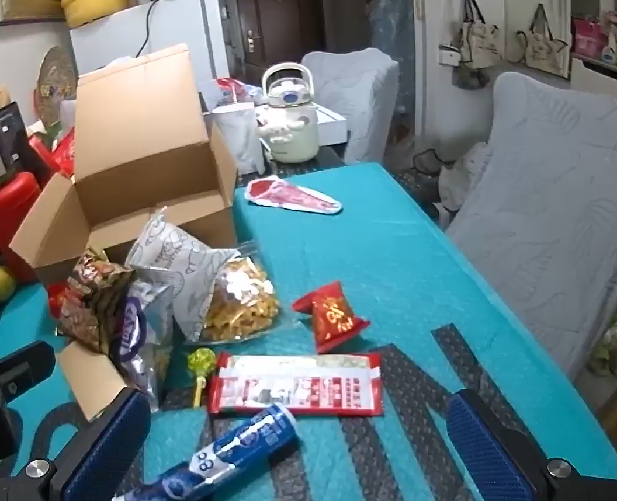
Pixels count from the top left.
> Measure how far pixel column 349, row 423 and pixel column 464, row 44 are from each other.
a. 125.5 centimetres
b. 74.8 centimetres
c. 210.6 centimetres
c
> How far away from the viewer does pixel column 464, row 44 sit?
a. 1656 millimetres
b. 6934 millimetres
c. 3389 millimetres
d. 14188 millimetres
a
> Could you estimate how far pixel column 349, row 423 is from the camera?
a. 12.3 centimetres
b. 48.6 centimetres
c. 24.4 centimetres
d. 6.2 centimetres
c
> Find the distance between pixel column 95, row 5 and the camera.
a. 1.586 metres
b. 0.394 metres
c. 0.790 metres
c
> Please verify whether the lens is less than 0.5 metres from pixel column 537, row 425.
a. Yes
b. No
a
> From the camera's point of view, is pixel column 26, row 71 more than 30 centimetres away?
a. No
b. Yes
b
